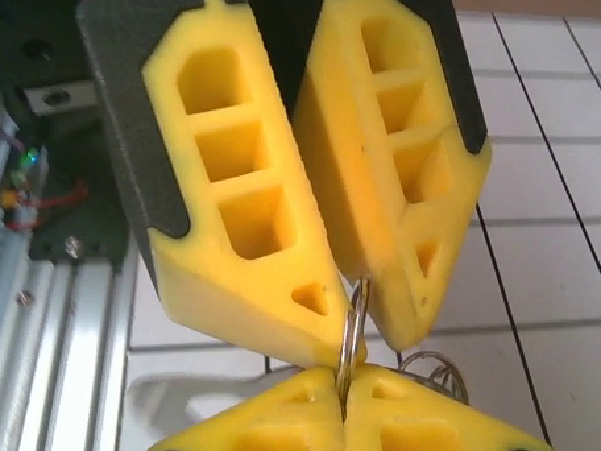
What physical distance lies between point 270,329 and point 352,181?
0.031 meters

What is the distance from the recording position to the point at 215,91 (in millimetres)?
89

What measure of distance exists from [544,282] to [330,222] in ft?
1.281

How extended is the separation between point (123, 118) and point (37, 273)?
37.8 centimetres

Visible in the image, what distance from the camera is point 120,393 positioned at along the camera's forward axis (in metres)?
0.368

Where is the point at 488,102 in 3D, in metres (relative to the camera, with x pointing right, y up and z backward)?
(0.205, 0.135, -0.551)

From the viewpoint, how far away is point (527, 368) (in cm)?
40.0

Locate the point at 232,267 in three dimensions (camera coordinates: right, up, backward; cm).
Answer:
(-1.0, -0.6, -7.9)

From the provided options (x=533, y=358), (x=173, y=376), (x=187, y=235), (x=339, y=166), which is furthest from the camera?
(x=533, y=358)

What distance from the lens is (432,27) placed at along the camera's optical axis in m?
0.094

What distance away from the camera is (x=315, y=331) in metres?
0.082

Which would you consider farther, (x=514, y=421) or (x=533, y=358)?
(x=533, y=358)

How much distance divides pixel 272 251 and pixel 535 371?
1.224 ft

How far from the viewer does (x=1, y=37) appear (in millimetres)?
100

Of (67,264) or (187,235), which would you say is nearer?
(187,235)

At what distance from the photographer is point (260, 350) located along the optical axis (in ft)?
0.304

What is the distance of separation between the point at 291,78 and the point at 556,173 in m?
0.472

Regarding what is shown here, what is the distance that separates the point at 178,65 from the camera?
3.12 inches

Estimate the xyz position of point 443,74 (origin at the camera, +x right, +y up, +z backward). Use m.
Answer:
(0.026, 0.028, -0.094)

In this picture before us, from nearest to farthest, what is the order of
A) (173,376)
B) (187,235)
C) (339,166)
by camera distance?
(187,235) < (339,166) < (173,376)

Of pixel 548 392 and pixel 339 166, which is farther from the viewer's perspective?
pixel 548 392

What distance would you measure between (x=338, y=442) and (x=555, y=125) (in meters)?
0.564

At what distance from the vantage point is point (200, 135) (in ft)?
0.261
